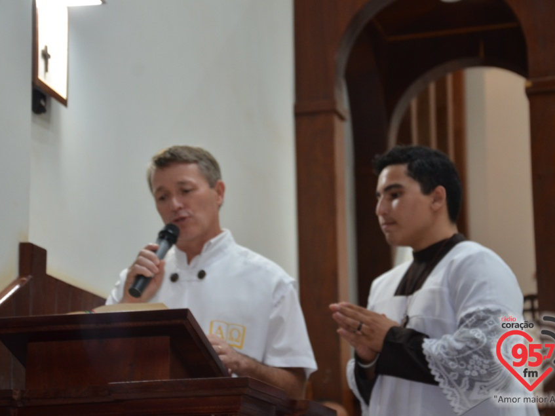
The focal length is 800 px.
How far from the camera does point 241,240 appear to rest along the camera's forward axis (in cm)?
495

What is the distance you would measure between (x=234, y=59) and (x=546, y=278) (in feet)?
8.07

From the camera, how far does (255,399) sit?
1912 millimetres

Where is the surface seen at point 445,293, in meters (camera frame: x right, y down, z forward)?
(0.68, 0.35, 3.26)

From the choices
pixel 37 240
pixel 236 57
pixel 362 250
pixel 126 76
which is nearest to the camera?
pixel 37 240

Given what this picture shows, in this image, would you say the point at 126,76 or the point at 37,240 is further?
the point at 126,76

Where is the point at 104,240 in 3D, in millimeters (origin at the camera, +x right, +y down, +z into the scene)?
(-780, 148, 3616)

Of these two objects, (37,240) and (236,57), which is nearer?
(37,240)

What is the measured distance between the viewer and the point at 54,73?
3.15 metres

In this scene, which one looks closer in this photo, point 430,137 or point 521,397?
point 521,397

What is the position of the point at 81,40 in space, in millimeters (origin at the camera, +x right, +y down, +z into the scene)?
(-852, -730, 3487)

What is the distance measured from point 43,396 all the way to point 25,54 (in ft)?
4.79

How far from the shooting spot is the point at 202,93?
4.56 metres

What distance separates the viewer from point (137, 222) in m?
3.92

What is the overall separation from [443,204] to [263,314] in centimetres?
96

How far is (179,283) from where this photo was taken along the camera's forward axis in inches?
130

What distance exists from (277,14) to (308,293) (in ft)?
6.42

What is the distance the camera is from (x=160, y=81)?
13.5 ft

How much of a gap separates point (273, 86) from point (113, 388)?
12.6 ft

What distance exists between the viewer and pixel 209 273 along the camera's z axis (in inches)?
129

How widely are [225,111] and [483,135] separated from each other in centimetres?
856

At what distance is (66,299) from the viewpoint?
318cm

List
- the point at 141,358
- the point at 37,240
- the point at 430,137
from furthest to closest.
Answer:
the point at 430,137
the point at 37,240
the point at 141,358
